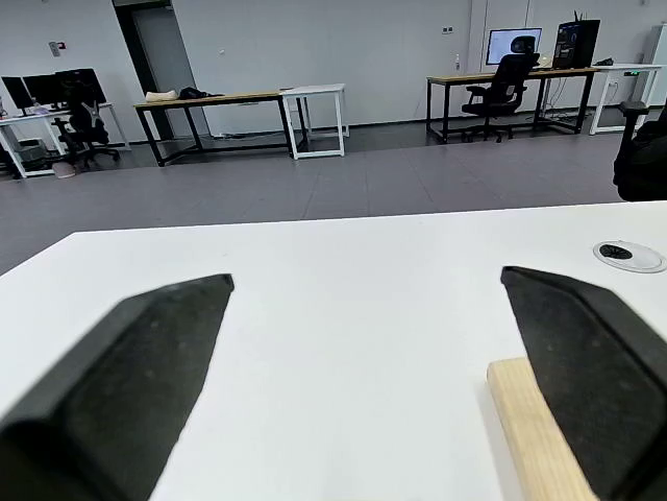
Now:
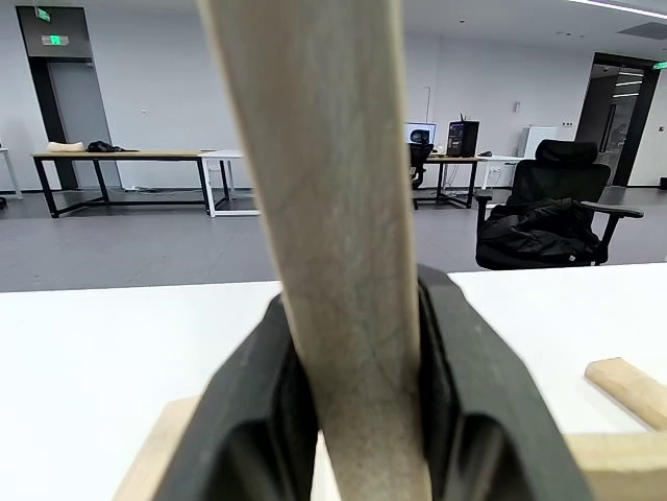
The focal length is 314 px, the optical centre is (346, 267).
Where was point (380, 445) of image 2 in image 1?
out of view
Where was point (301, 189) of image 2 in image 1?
moved
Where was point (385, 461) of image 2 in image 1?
out of view
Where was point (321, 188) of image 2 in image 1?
moved
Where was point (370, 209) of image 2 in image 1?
moved
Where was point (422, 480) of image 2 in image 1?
out of view
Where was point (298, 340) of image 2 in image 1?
moved
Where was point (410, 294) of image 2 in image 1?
moved
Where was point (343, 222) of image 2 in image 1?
moved
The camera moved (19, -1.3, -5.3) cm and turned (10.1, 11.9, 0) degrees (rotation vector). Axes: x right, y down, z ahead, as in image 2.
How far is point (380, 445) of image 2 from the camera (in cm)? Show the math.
In image 1: out of view, so can't triangulate
Depth ~ 6.9 cm
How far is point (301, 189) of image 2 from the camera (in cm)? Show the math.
In image 1: it moved, so can't triangulate
Depth ~ 5.2 cm
